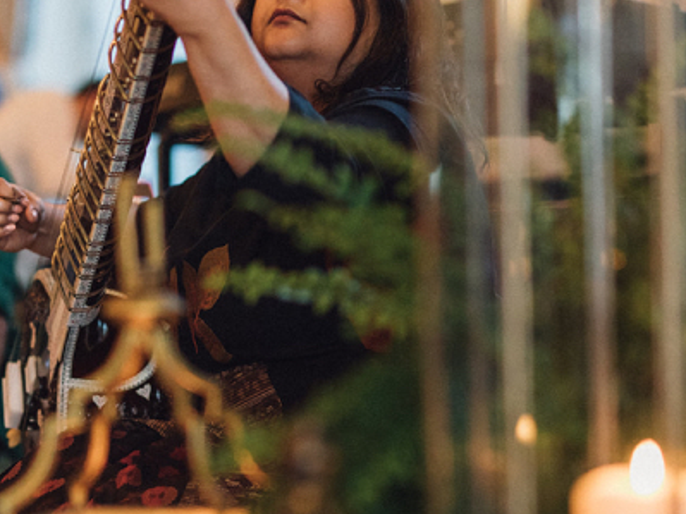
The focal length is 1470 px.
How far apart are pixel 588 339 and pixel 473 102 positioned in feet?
0.45

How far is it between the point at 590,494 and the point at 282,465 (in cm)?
15

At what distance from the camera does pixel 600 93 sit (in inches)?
30.5

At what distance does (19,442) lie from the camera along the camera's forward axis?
1.75m

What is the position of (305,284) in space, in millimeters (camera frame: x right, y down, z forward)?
(-21, 15, 811)

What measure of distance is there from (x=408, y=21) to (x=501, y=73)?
0.81m

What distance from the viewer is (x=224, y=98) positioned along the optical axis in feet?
3.73

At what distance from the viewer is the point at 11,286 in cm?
246

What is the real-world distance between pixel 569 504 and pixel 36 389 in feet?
3.21

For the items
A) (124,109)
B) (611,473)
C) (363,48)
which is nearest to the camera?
(611,473)

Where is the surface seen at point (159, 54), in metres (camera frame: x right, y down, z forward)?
(-0.15, -0.16, 1.18)

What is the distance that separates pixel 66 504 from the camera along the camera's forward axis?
1.36m

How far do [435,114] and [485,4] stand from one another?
66 mm

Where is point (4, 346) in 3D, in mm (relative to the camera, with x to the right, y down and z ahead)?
(-558, 146, 2390)

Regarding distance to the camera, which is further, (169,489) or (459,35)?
(169,489)

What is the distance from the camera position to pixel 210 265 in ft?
4.56

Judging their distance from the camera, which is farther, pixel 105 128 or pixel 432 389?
pixel 105 128

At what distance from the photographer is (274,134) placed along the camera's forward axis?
3.61 ft

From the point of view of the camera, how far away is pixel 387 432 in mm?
753

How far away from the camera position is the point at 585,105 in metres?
0.78

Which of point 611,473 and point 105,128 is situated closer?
point 611,473

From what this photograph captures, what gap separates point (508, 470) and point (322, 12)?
2.92 feet

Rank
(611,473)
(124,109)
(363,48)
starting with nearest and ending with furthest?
(611,473), (124,109), (363,48)
